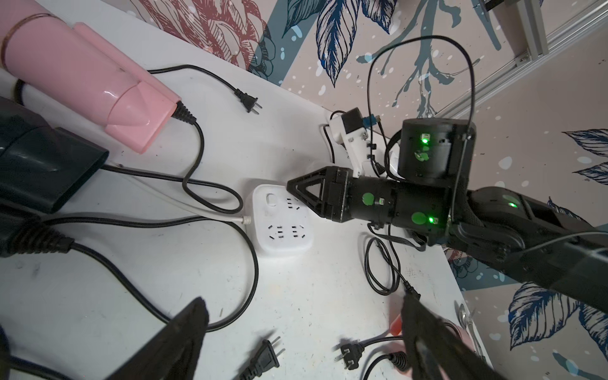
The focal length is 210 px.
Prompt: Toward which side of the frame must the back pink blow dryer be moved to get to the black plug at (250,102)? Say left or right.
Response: right

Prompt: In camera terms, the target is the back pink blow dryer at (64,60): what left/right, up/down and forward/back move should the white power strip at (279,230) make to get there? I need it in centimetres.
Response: left by 18.8, up by 16.6, back by 9.9

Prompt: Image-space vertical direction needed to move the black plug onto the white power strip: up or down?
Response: down

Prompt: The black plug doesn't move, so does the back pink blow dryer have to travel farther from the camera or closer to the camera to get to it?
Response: farther

